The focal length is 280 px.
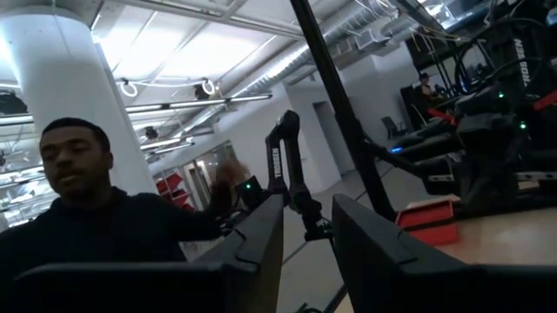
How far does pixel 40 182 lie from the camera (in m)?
4.305

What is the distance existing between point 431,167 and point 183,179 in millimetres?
4768

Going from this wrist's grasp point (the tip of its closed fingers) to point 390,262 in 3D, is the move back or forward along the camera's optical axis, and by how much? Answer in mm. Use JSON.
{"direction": "back", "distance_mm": 49}

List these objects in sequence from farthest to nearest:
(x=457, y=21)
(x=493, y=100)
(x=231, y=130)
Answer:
1. (x=231, y=130)
2. (x=457, y=21)
3. (x=493, y=100)

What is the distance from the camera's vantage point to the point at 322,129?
5579mm

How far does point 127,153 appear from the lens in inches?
94.03

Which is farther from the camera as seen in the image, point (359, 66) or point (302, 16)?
point (359, 66)

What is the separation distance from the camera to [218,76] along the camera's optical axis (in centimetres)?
429.6

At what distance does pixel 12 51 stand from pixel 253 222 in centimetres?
272.5

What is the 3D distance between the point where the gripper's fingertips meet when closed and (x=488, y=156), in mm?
418

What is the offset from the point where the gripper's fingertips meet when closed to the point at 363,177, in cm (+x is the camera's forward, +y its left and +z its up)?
(62.5, -20.3, -3.4)

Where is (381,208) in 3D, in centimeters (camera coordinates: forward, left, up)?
(72.6, -25.8, -13.0)

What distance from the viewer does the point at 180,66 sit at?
3576 mm

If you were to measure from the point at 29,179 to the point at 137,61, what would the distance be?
2.607 metres

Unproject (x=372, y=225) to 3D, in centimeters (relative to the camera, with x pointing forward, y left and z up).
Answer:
(7.7, -2.5, -1.9)

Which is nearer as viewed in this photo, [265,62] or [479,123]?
[479,123]

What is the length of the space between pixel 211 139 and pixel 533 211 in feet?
15.935

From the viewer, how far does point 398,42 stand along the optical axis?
13.357 feet

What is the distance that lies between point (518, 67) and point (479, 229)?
0.308m

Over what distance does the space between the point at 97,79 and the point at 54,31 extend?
39.3 centimetres

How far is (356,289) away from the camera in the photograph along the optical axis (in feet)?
0.259

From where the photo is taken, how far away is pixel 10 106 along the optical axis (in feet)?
8.704

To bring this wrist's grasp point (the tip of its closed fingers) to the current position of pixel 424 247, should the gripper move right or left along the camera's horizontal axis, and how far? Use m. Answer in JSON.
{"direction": "right", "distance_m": 0.023}

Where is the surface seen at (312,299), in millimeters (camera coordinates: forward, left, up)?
(1867, -205, -943)

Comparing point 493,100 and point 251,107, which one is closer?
point 493,100

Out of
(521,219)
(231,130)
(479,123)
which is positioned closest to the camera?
(479,123)

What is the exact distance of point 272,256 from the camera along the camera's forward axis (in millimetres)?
73
